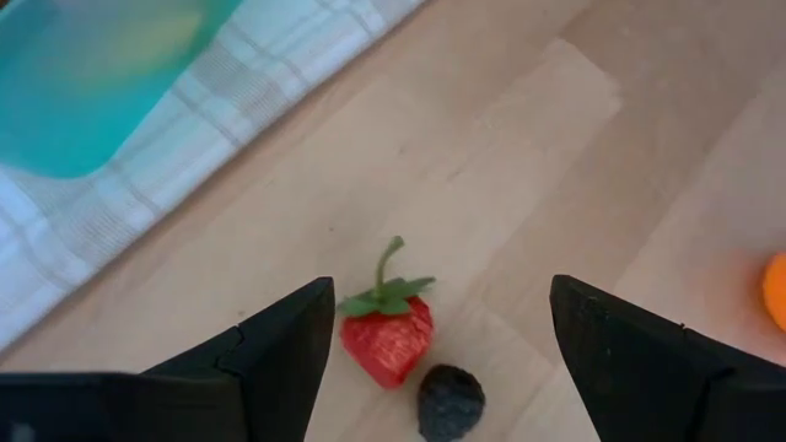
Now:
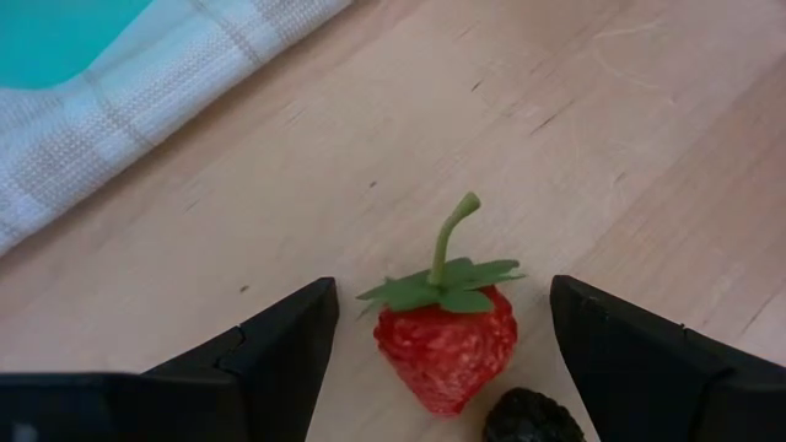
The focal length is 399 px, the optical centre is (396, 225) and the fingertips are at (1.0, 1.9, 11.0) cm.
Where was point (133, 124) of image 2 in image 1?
[152, 200]
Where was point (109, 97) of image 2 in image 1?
[132, 180]
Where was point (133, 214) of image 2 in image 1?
[154, 266]
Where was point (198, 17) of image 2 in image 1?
[192, 116]
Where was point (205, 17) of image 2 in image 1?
[198, 116]
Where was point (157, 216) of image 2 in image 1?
[172, 266]
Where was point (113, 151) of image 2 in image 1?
[139, 221]
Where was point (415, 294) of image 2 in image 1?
[363, 306]
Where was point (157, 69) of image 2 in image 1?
[166, 159]
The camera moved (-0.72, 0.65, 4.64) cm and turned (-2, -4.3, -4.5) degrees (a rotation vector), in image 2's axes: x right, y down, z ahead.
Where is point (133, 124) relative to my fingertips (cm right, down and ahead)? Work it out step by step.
Match in image 1: (152, 200)
Lens distortion: small
With the camera's turn undone = (152, 200) rotated by (2, 4.3, 4.5) degrees = (194, 170)
Parallax in x = 194 - 133 = 61 px
Pixels from centre = 194 - 396 = -202 px
Depth = (focal length * move right - pixels from centre * move ahead) / parallax = (399 * (-0.72) - (-202) * 4.64) / 61 = (-287.28 - (-937.28)) / 61 = 650 / 61 = 10.7 cm
Right of the camera = (x - centre x) * depth / focal length = (133 - 396) * 10.7 / 399 = -7.1 cm
Down from the camera = (y - centre y) * depth / focal length = (124 - 225) * 10.7 / 399 = -2.7 cm
Offset = (right, down, depth) - fingertips = (-7.1, -2.7, 10.7) - (1.0, 1.9, 11.0) = (-8.1, -4.6, -0.3) cm
Between the fingers? no
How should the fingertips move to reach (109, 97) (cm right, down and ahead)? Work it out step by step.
Match in image 1: (132, 180)
Lens distortion: small
With the camera's turn undone = (132, 180) rotated by (2, 4.3, 4.5) degrees = (176, 150)
Parallax in x = 176 - 109 = 67 px
Pixels from centre = 176 - 396 = -220 px
Depth = (focal length * move right - pixels from centre * move ahead) / parallax = (399 * (-0.72) - (-220) * 4.64) / 67 = (-287.28 - (-1020.8)) / 67 = 733.52 / 67 = 10.9 cm
Right of the camera ~ -8.0 cm
Down from the camera ~ -3.5 cm
Offset = (right, down, depth) - fingertips = (-8.0, -3.5, 10.9) - (1.0, 1.9, 11.0) = (-9.0, -5.4, -0.1) cm
Between the fingers? no
